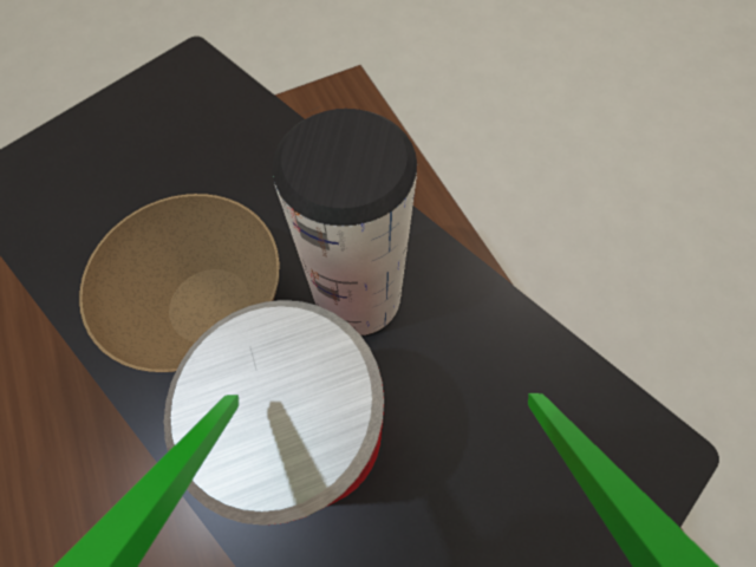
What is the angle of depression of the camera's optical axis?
Roughly 66°.

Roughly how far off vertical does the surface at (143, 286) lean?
Roughly 36°.

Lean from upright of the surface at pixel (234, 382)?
Roughly 90°.

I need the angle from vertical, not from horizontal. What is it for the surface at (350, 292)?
Roughly 0°.

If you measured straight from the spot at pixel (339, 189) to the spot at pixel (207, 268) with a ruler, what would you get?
Roughly 16 centimeters.

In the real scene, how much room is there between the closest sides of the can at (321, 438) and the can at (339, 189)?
Roughly 2 centimeters.

